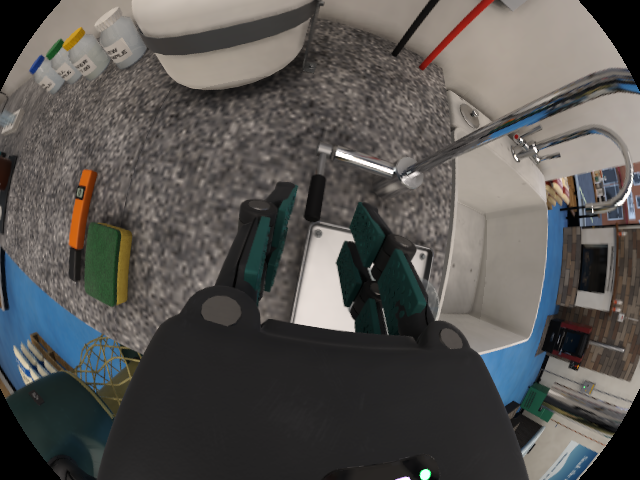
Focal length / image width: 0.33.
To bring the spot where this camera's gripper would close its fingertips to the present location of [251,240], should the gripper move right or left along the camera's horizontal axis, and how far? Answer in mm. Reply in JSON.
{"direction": "left", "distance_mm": 20}

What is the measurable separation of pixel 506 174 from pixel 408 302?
64.5 centimetres

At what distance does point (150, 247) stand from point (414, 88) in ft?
1.510

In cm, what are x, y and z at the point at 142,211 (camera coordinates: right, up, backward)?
(-22.0, 3.5, -19.7)

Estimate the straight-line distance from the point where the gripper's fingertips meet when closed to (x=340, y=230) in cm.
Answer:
11.3

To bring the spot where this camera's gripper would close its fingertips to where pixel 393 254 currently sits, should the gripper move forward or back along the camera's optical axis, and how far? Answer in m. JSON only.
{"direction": "back", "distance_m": 0.042}

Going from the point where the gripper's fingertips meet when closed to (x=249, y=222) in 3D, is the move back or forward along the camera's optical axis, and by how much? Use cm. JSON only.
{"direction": "back", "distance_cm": 5.0}

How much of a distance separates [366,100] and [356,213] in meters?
0.224

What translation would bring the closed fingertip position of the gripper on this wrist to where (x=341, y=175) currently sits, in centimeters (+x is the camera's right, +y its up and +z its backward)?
(2.6, 7.7, -11.6)

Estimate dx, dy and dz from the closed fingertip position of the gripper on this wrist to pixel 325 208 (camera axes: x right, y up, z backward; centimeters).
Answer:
(0.7, 3.6, -11.2)

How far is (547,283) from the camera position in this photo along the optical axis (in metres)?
1.800

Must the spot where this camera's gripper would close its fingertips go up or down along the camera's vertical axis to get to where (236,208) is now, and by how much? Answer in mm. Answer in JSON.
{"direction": "up", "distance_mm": 35}

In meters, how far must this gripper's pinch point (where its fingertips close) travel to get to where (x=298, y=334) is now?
0.090

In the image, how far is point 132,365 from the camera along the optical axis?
64.8cm

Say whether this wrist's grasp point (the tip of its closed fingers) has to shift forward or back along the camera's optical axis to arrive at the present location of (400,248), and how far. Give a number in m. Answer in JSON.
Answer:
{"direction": "back", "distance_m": 0.041}

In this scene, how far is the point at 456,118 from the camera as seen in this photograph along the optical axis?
0.341 metres

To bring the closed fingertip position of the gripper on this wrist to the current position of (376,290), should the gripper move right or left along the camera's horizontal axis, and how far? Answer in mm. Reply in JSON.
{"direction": "right", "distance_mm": 30}

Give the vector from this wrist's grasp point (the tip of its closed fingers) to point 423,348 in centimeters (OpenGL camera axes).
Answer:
(2.6, -2.6, 8.7)

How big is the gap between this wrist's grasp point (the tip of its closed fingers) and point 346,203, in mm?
128

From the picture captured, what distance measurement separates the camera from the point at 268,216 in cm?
8.1
